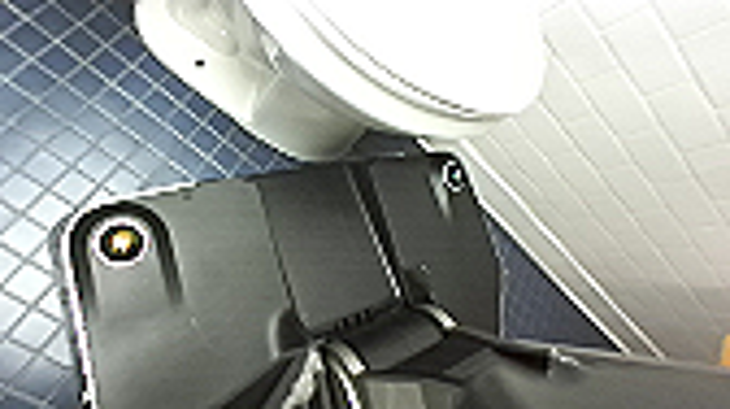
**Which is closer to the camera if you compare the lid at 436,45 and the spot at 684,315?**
the lid at 436,45

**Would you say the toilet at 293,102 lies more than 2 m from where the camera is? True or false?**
false

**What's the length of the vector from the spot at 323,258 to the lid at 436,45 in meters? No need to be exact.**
0.33 m

